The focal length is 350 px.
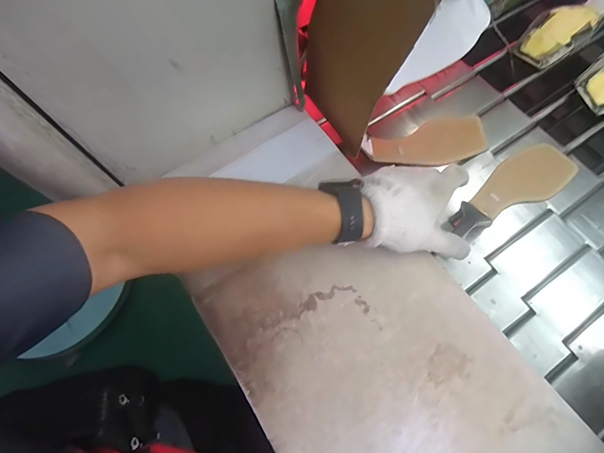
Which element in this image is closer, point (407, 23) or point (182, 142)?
point (407, 23)

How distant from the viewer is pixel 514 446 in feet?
1.01

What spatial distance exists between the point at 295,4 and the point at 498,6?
0.42 meters

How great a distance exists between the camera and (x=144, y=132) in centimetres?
39.9

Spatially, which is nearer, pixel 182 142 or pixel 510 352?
pixel 510 352

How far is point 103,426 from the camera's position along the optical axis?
0.39 meters

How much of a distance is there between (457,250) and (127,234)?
327 mm

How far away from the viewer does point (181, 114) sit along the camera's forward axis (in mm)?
414

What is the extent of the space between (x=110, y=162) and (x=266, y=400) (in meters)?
0.30

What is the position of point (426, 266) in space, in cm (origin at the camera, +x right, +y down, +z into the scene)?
(13.9, 4.4, 37.5)

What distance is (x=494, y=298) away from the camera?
413mm

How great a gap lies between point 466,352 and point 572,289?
19.5 centimetres

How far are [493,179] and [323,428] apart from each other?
384 mm

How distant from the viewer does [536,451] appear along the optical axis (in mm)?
307

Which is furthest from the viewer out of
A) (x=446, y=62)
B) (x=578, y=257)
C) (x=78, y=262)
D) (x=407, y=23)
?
(x=578, y=257)

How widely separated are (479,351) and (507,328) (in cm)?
9.1

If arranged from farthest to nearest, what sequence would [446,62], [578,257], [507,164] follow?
[507,164] → [578,257] → [446,62]

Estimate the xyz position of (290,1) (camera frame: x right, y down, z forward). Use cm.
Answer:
(-1.0, -22.7, 34.9)

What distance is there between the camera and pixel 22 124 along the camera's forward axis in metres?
0.30

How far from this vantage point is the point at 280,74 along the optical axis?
0.43 metres

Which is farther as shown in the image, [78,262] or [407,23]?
[407,23]

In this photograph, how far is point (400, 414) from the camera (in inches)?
13.08

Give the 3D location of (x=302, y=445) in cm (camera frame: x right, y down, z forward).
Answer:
(0.1, 20.7, 32.9)
